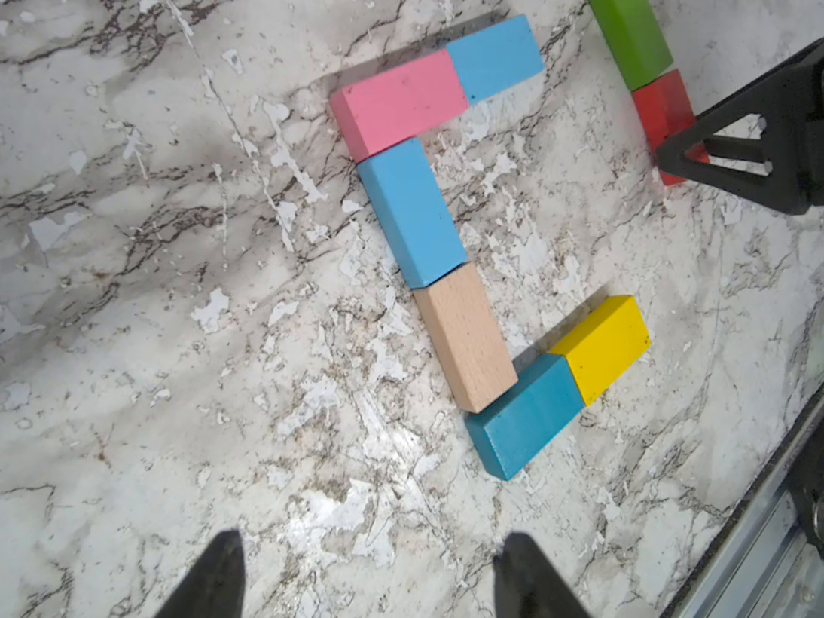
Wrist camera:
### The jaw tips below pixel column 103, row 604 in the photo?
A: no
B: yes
A: no

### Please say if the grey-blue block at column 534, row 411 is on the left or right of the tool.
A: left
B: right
B: right

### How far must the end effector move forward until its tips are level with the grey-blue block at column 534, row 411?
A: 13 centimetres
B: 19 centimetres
A: 13 centimetres

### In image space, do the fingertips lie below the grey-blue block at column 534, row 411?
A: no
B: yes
B: yes

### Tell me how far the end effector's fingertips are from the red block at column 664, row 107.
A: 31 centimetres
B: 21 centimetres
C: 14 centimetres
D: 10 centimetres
A: 31 centimetres

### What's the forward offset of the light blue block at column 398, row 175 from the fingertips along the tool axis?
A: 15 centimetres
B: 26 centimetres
A: 15 centimetres

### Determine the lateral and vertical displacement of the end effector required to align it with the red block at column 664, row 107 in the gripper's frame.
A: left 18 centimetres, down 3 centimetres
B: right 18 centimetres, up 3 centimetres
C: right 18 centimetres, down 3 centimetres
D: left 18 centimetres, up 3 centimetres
B: right 18 centimetres, up 3 centimetres

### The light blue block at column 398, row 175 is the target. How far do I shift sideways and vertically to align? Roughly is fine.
Right 1 centimetre; up 2 centimetres

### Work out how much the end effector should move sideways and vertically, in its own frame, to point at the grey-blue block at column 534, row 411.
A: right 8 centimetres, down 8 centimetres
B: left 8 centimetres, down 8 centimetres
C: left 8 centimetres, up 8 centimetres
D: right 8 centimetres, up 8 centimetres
A: right 8 centimetres, down 8 centimetres

